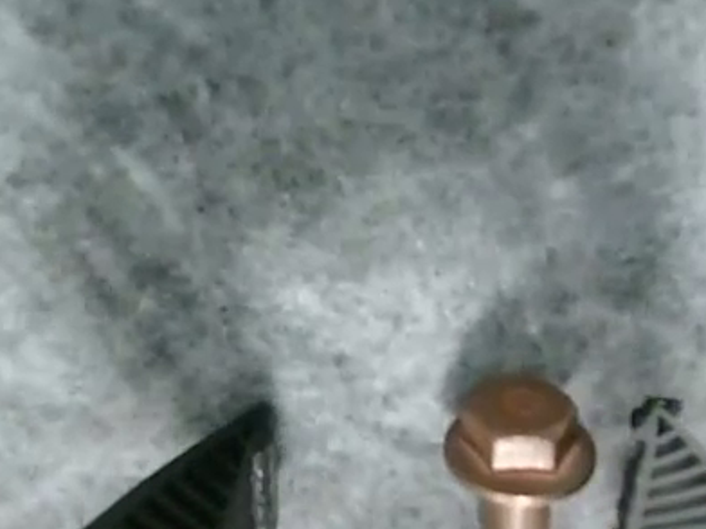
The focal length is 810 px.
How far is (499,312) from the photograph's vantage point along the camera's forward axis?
0.359 ft

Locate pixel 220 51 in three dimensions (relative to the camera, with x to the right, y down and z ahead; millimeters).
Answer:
(-15, -24, 92)

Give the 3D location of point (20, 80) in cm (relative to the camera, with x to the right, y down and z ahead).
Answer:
(-3.7, -2.0, 8.9)

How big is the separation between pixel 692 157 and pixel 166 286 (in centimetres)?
6.8

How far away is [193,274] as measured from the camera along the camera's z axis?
100 mm

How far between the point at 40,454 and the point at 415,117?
0.065 m

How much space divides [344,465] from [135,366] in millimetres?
33

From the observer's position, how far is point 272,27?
0.092m

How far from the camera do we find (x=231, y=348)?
4.13 inches

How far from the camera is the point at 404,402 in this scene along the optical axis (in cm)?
11.2

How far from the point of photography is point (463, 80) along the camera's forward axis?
0.098m

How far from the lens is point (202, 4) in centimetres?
9.0

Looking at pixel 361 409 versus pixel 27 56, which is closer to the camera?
pixel 27 56

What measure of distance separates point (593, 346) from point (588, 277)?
0.010 meters

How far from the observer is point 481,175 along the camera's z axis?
102 millimetres

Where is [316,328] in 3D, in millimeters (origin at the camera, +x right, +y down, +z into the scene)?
(-5, 8, 106)

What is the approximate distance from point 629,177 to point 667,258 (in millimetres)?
13

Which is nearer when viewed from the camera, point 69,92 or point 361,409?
point 69,92

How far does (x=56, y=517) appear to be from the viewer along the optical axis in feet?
0.358

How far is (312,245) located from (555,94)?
0.034 metres
